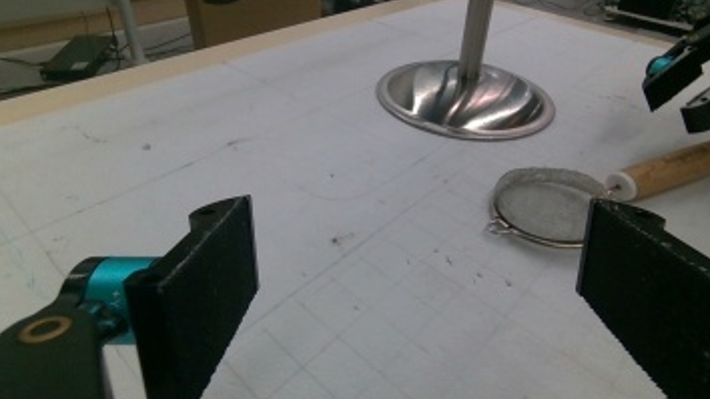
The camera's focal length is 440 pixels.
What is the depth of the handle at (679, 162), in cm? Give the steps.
Real size ≈ 2.1 cm
Endpoints: (676, 150), (686, 181)
Size in pixels = √((686 − 676)² + (181 − 150)²) = 33 px
Depth = focal length × real size ÷ size in pixels = 440 × 2.1 ÷ 33 = 28.0 cm
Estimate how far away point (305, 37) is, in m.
0.475
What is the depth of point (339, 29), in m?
0.499
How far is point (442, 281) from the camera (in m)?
0.213
